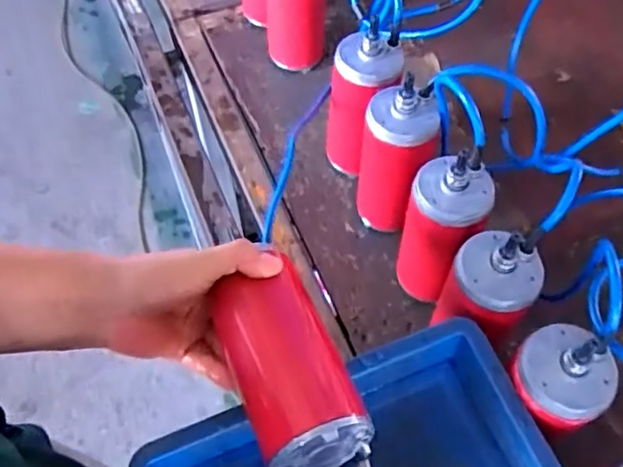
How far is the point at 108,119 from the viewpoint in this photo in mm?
1866

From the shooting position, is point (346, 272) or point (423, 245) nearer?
point (423, 245)

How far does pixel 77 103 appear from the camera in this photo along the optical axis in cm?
189.9

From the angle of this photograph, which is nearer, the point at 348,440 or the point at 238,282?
the point at 348,440

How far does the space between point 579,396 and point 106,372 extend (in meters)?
1.232

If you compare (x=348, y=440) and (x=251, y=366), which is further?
(x=251, y=366)

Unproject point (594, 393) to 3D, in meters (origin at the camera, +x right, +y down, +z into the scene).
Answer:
(0.214, 0.121, 0.455)

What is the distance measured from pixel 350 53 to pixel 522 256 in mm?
292

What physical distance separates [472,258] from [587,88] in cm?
49.1

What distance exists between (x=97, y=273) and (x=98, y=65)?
178.4 centimetres

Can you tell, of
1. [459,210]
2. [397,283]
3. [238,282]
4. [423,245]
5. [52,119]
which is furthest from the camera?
[52,119]

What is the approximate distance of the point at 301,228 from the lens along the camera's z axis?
2.445 ft

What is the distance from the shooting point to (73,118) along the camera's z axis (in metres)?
1.870

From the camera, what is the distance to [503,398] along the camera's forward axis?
1.605ft

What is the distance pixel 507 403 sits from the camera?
0.487 metres

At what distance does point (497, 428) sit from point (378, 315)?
0.210 meters

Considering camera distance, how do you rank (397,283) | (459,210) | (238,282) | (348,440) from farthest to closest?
(397,283)
(459,210)
(238,282)
(348,440)

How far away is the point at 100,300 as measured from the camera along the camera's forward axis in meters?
0.447

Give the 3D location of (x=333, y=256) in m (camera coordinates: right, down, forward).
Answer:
(0.026, 0.026, 0.709)

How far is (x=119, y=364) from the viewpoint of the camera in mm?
1475

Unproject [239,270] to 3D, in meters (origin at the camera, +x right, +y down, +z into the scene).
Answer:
(-0.053, 0.027, 0.462)

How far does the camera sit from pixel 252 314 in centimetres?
46.7

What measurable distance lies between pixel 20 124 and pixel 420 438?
66.81 inches
